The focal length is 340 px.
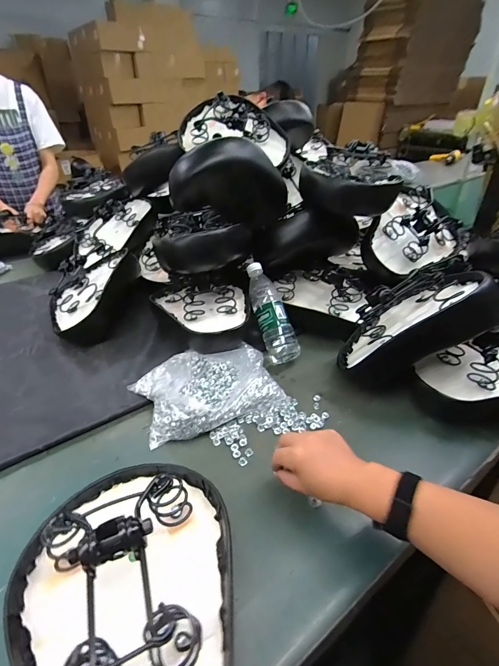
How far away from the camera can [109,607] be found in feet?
1.118

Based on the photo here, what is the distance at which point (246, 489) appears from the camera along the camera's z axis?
1.632 ft

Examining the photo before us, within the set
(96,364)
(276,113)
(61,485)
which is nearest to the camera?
(61,485)

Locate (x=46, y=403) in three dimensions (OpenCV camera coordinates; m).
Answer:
(-0.359, 0.126, 0.606)

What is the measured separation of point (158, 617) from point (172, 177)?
2.301 ft

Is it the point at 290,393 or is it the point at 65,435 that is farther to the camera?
the point at 290,393

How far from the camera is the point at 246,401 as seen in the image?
596 millimetres

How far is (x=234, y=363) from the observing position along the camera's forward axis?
645 millimetres

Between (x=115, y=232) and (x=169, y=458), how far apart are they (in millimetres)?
708

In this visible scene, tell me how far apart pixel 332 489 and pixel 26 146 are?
1560mm

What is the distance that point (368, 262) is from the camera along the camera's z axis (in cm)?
79.9

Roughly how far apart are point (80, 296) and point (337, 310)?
57.2 cm

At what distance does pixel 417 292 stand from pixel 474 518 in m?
0.442

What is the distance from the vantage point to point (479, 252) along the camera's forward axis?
0.771m

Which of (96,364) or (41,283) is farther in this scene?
(41,283)

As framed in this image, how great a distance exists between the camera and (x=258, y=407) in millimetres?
603

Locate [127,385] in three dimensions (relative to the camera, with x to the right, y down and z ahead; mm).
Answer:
(-228, 99, 636)

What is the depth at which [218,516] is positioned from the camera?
393 mm

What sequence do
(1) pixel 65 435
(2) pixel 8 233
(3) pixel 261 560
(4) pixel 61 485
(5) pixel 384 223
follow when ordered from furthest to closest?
(2) pixel 8 233 > (5) pixel 384 223 > (1) pixel 65 435 > (4) pixel 61 485 > (3) pixel 261 560

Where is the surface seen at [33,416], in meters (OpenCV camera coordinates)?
(-0.370, 0.143, 0.584)

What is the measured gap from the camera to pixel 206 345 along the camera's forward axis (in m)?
0.667

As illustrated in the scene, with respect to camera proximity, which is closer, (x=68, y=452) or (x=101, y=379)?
(x=68, y=452)

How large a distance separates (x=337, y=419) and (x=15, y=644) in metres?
0.475
